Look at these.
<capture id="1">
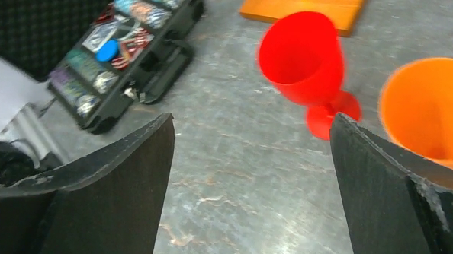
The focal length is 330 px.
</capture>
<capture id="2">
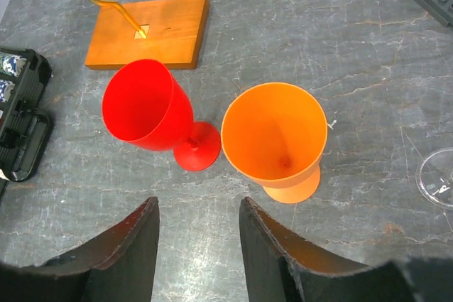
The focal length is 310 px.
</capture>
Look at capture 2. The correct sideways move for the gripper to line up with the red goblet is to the left.
